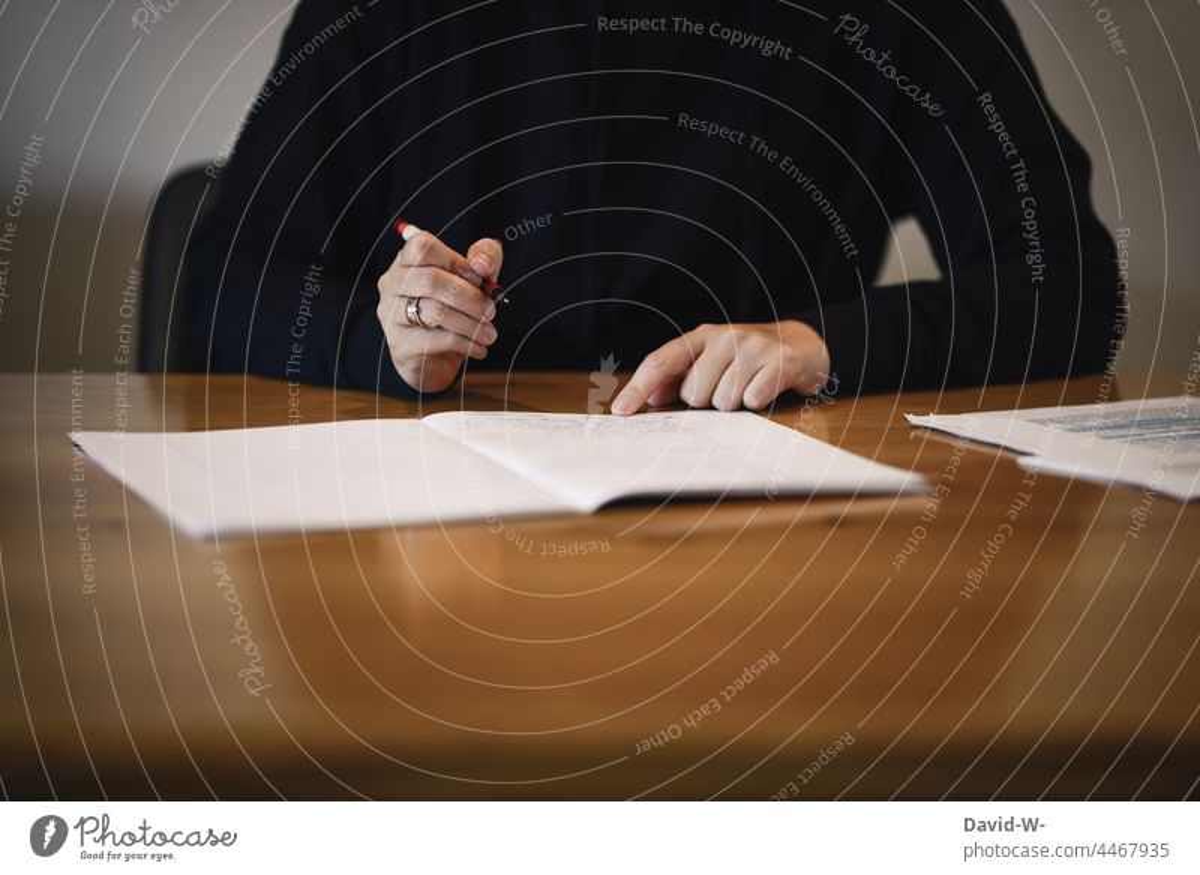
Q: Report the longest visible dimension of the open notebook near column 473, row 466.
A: 39.5 centimeters
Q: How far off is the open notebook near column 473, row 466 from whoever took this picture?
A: 75.8 centimeters
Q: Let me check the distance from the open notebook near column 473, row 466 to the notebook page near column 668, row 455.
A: 9.8 centimeters
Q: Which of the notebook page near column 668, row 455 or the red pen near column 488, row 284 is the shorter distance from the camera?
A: the notebook page
